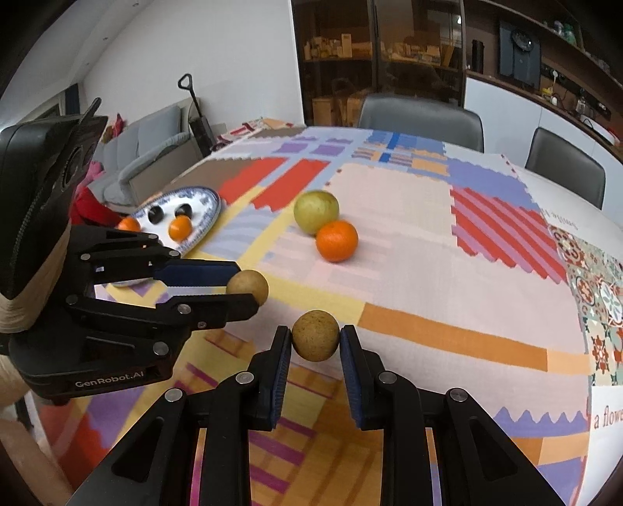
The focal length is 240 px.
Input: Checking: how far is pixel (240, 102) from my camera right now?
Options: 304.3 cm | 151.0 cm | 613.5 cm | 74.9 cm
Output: 151.0 cm
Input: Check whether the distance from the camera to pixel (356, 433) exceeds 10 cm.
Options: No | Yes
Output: Yes
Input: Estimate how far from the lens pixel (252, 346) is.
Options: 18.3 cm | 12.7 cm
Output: 18.3 cm
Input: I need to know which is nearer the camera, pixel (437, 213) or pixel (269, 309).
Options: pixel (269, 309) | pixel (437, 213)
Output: pixel (269, 309)
